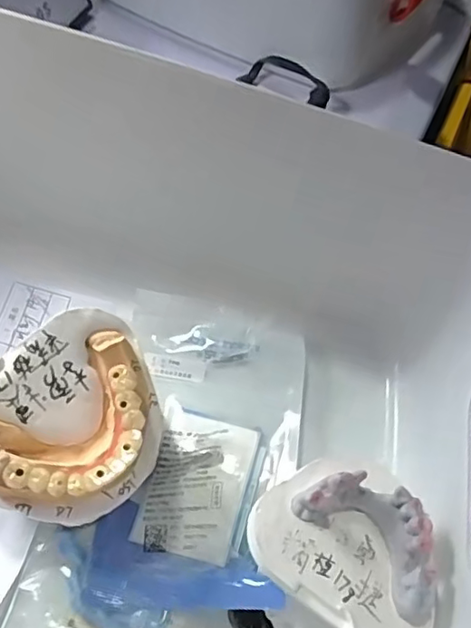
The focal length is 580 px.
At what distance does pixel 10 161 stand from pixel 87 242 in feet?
0.168

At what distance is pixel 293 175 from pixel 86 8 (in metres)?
0.451

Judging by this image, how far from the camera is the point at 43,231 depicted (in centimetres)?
29.9

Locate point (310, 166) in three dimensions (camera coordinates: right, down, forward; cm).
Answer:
(3.0, -5.6, 23.4)

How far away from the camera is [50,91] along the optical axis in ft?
0.767

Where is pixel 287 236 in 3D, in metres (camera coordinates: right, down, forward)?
(0.025, -0.034, 0.272)

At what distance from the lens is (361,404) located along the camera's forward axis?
11.18 inches

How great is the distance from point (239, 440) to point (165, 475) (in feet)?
0.120

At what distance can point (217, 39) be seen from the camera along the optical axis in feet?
1.784

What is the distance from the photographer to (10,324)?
0.903 feet

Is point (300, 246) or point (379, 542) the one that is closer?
point (379, 542)

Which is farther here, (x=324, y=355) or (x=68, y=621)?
(x=324, y=355)

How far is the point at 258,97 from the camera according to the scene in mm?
210

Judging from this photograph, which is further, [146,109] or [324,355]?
[324,355]

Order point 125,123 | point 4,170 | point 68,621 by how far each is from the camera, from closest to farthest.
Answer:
point 68,621, point 125,123, point 4,170

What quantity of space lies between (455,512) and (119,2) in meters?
0.557

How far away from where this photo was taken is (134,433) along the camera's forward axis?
0.666 ft

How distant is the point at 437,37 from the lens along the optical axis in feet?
1.865

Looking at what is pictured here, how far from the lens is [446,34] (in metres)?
0.579

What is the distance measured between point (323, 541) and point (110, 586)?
8.8 centimetres

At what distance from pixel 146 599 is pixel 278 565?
0.055m

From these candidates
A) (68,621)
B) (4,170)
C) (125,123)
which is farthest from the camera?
(4,170)

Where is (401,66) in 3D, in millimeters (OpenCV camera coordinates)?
(146, -211, 531)
